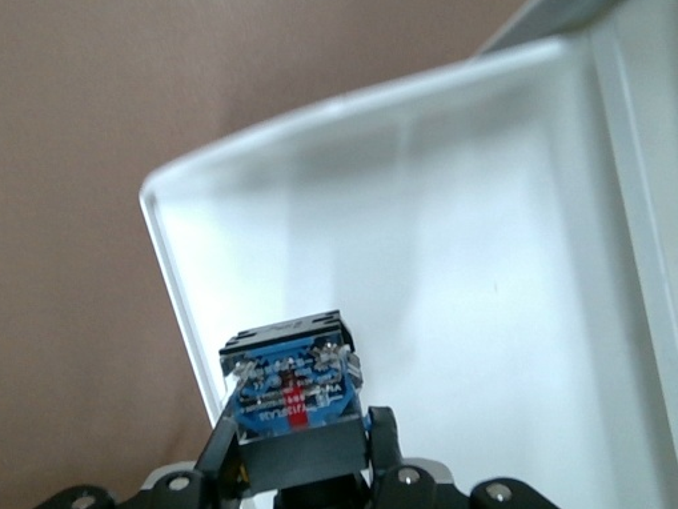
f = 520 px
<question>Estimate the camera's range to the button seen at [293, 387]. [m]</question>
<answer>0.130 meters.</answer>
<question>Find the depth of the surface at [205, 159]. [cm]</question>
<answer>21.5 centimeters.</answer>
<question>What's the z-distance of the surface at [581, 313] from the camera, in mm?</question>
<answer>229 millimeters.</answer>
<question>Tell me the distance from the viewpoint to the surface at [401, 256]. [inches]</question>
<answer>8.8 inches.</answer>
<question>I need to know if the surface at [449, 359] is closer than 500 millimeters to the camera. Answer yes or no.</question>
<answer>Yes.</answer>
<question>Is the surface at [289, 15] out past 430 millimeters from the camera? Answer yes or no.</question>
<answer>No.</answer>
